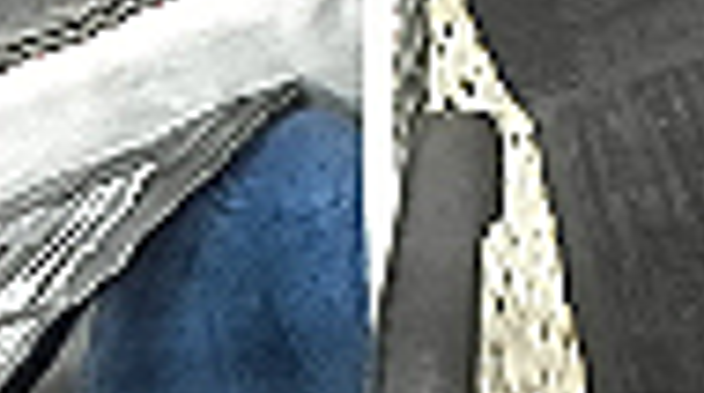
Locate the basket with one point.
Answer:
[507, 367]

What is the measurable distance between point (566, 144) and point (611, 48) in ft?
0.402

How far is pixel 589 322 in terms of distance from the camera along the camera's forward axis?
0.766 m

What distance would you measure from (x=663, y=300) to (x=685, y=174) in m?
0.139

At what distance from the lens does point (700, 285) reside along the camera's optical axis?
717 millimetres

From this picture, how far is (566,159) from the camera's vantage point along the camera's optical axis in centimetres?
80.5

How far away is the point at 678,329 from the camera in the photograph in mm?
722

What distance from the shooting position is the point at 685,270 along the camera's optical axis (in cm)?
72.5

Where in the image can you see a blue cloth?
[218, 344]

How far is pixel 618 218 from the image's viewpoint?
2.514 feet

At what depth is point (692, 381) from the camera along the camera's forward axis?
2.321 ft

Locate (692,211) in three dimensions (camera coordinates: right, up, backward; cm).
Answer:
(36.1, -1.6, -72.9)

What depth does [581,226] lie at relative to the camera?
785 mm

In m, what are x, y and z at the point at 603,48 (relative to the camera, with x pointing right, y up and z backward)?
(0.296, 0.176, -0.800)

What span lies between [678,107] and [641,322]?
240mm
